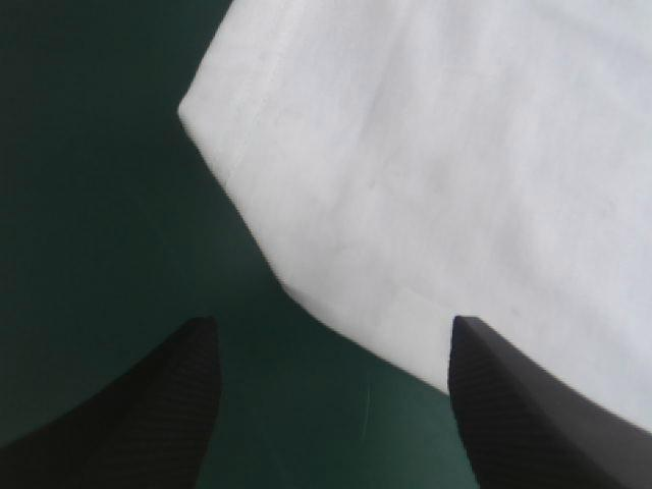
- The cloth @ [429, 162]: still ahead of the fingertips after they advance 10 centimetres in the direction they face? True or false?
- false
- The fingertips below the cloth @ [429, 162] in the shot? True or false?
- true
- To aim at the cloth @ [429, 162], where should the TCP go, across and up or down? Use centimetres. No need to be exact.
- right by 3 centimetres / up by 3 centimetres
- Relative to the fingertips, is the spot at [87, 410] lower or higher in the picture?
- lower
